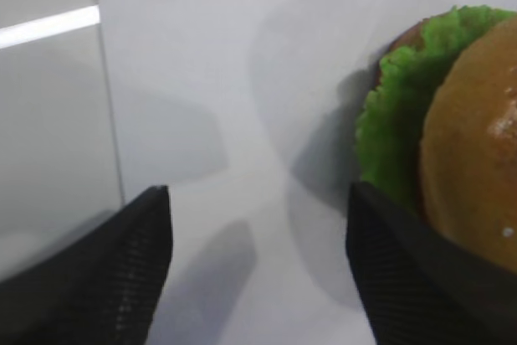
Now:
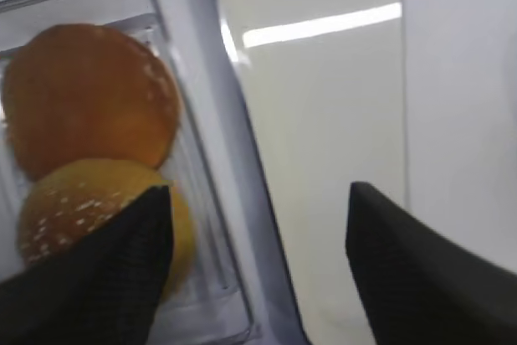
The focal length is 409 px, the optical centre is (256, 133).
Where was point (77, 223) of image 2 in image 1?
out of view
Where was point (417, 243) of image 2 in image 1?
on the gripper
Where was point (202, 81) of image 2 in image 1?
out of view
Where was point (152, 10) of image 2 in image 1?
out of view
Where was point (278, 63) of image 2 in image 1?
out of view
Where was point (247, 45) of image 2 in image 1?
out of view
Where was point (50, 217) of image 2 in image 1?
out of view
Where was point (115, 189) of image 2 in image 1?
out of view
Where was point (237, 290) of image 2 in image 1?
out of view
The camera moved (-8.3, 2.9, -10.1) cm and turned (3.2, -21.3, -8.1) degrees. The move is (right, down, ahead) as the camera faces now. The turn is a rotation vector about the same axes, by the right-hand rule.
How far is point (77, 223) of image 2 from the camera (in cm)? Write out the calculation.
Match in image 1: out of view, so can't triangulate
Depth: about 19.9 cm
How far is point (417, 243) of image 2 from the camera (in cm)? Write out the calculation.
Match in image 1: it moves with the camera, so can't triangulate
Depth: about 8.3 cm
